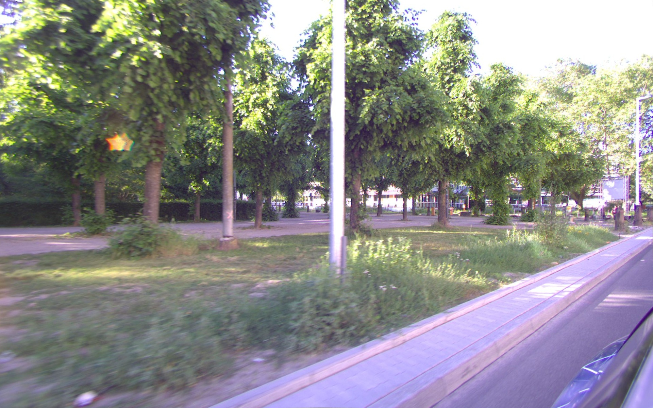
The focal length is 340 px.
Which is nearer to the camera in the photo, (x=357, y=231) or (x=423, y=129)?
(x=423, y=129)

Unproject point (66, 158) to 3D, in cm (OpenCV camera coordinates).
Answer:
(-1283, -201, 1697)

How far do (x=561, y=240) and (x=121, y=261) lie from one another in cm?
1086

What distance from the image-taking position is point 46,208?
2121cm

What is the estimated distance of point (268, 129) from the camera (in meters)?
16.3

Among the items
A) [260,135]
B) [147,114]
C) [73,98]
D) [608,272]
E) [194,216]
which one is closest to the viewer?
[73,98]

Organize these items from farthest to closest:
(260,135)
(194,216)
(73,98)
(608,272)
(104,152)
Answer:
(194,216), (260,135), (104,152), (608,272), (73,98)

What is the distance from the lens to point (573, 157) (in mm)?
25241

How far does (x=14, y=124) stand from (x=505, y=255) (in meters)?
15.4

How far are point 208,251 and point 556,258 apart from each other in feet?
26.7

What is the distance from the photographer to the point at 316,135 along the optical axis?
39.1 feet

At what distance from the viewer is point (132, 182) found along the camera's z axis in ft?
78.4

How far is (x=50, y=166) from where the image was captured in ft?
59.2

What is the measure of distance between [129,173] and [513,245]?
24.8 metres

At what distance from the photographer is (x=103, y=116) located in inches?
336

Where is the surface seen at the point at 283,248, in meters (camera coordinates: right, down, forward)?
(-1.11, 1.32, 9.59)

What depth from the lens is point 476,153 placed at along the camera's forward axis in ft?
52.2

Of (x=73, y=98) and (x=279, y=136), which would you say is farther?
(x=279, y=136)

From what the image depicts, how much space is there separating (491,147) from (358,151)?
7421 mm

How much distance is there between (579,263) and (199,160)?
1902 centimetres

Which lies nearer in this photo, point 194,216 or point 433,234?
point 433,234

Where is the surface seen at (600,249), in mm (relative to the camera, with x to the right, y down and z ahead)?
(7639, 1312, 9258)

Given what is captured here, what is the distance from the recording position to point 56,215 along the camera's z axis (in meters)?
21.5
